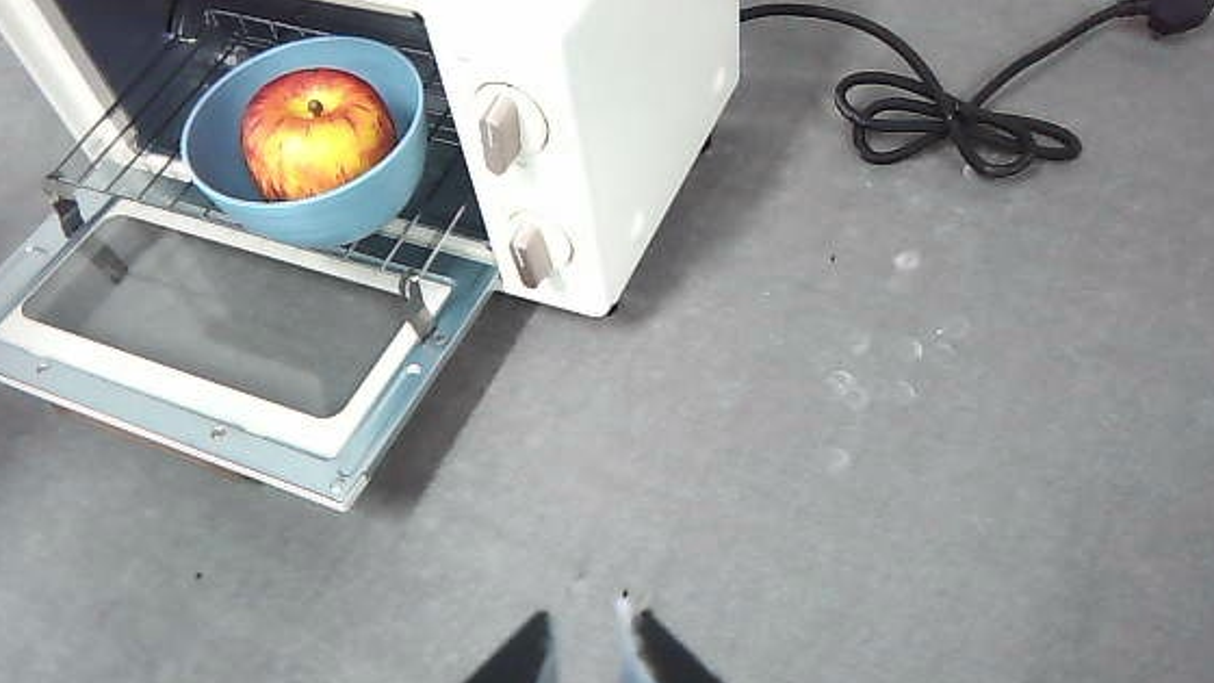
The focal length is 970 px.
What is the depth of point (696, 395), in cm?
52.7
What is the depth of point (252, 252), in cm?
62.6
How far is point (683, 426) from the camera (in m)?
0.518
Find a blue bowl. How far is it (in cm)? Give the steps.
Pixel: (350, 211)
Opposite edges: (183, 142), (425, 142)
Size in the image = 425 - 183 = 242 px
Physical size ≈ 12.1 cm
Depth = focal length · physical size / size in the image = 970 · 12.1 / 242 = 48.5 cm
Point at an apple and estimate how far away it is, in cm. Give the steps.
Pixel: (315, 124)
Opposite edges: (244, 153), (383, 106)
Size in the image = √((383 - 244)² + (153 - 106)²) = 147 px
Physical size ≈ 6.8 cm
Depth = focal length · physical size / size in the image = 970 · 6.8 / 147 = 44.9 cm
